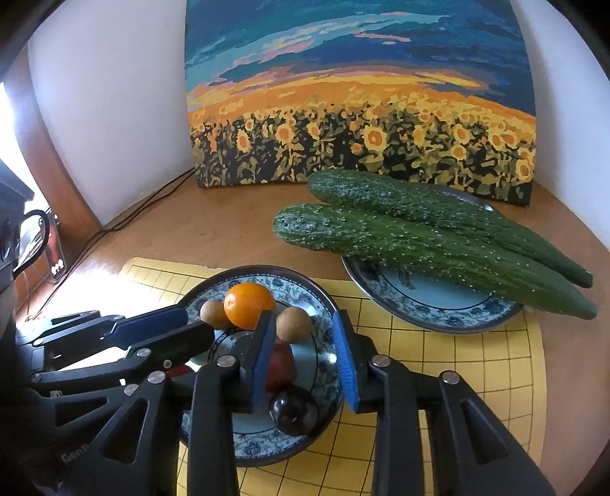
Need depth of the spot at pixel [341, 180] from the camera. Use m. Number only.
=> 0.186
At what distance from the camera does the spot at pixel [242, 146] appear? Use m. Number only.
=> 0.290
Please tell me the depth of the spot at pixel [312, 348] as seen from the camera. Use m. Number only.
=> 0.145
The spot at pixel [166, 97] and the spot at pixel [312, 348]: distance? Use m. Number only.
=> 0.469
The spot at pixel [186, 264] — depth? Use m. Number only.
=> 0.228
